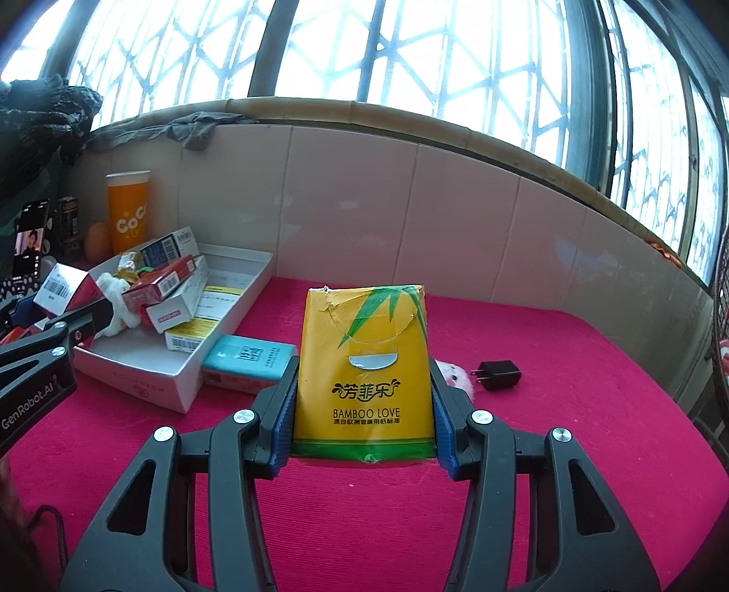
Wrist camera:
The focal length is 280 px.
Ranking the tray at column 182, row 387 and the black charger plug at column 497, row 375 by depth, the farther comes out as the black charger plug.
Along the optical axis, pixel column 307, row 221 lies beyond pixel column 320, row 528 by 0.303 meters.
The yellow tissue pack at column 365, row 364 has a depth from the camera of 0.097 meters.
Looking through the camera, pixel column 472, row 322 is about 0.405 meters away.
Of pixel column 438, row 294 and pixel column 327, row 212, the more remote from the camera is pixel column 438, row 294.
Pixel column 212, row 414 sits 0.181 meters from the camera.
The distance between the lens and pixel column 257, row 220 is 0.416 meters.
